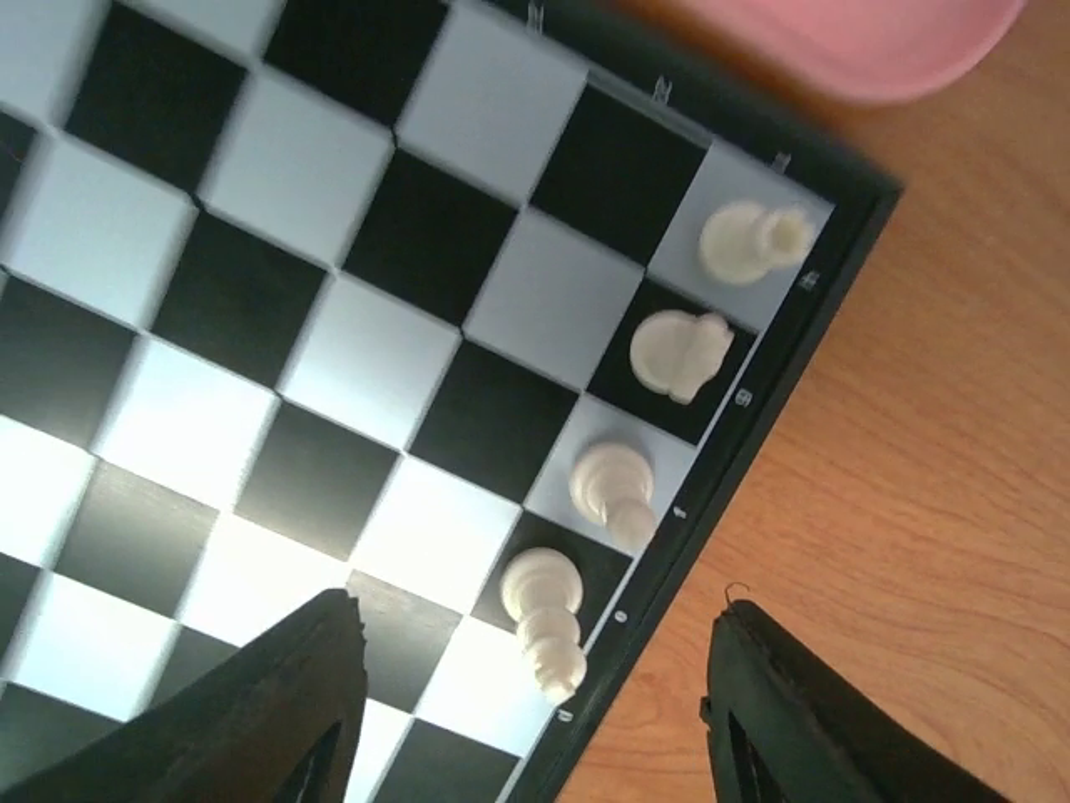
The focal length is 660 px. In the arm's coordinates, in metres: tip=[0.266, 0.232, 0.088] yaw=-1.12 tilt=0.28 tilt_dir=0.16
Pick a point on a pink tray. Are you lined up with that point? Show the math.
Pink tray: pixel (863, 51)
Going straight down, the gripper lands at: (523, 491)
Offset right in the picture ≈ 0.084 m
Offset up in the picture ≈ 0.106 m
Picture right, in the arm's axes = (cos(yaw), sin(yaw)) = (cos(-1.12), sin(-1.12)) = (0.436, -0.900)
Picture up, in the arm's axes = (-sin(yaw), cos(yaw)) = (0.900, 0.436)
Move = offset right × picture right + offset up × picture up = 0.084 × (0.436, -0.900) + 0.106 × (0.900, 0.436) = (0.132, -0.029) m
New position = tip + move = (0.266, 0.232) + (0.132, -0.029) = (0.398, 0.203) m
Distance to move = √(0.132² + (-0.029)²) = 0.135 m
Lined up (within 0.02 m)? 0.135 ≥ 0.02, so no
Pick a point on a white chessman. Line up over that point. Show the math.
White chessman: pixel (748, 241)
Going straight down, the gripper lands at: (523, 491)
Offset right in the picture ≈ 0.045 m
Offset up in the picture ≈ 0.058 m
Picture right, in the arm's axes = (cos(yaw), sin(yaw)) = (cos(-1.12), sin(-1.12)) = (0.436, -0.900)
Picture up, in the arm's axes = (-sin(yaw), cos(yaw)) = (0.900, 0.436)
Move = offset right × picture right + offset up × picture up = 0.045 × (0.436, -0.900) + 0.058 × (0.900, 0.436) = (0.072, -0.015) m
New position = tip + move = (0.266, 0.232) + (0.072, -0.015) = (0.338, 0.217) m
Distance to move = √(0.072² + (-0.015)²) = 0.074 m
Already lined up (within 0.02 m)? 0.074 ≥ 0.02, so no
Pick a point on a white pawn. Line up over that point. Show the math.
White pawn: pixel (540, 581)
Going straight down, the gripper lands at: (523, 491)
Offset right in the picture ≈ 0.003 m
Offset up in the picture ≈ -0.018 m
Picture right, in the arm's axes = (cos(yaw), sin(yaw)) = (cos(-1.12), sin(-1.12)) = (0.436, -0.900)
Picture up, in the arm's axes = (-sin(yaw), cos(yaw)) = (0.900, 0.436)
Move = offset right × picture right + offset up × picture up = 0.003 × (0.436, -0.900) + (-0.018) × (0.900, 0.436) = (-0.015, -0.011) m
New position = tip + move = (0.266, 0.232) + (-0.015, -0.011) = (0.251, 0.221) m
Distance to move = √((-0.015)² + (-0.011)²) = 0.019 m
Already lined up (within 0.02 m)? 0.019 < 0.02, so yes
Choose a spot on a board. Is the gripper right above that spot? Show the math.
Board: pixel (340, 255)
Going straight down, the gripper lands at: (523, 491)
Offset right in the picture ≈ -0.041 m
Offset up in the picture ≈ 0.056 m
Picture right, in the arm's axes = (cos(yaw), sin(yaw)) = (cos(-1.12), sin(-1.12)) = (0.436, -0.900)
Picture up, in the arm's axes = (-sin(yaw), cos(yaw)) = (0.900, 0.436)
Move = offset right × picture right + offset up × picture up = -0.041 × (0.436, -0.900) + 0.056 × (0.900, 0.436) = (0.033, 0.061) m
New position = tip + move = (0.266, 0.232) + (0.033, 0.061) = (0.299, 0.293) m
Distance to move = √(0.033² + 0.061²) = 0.069 m
Lined up (within 0.02 m)? 0.069 ≥ 0.02, so no
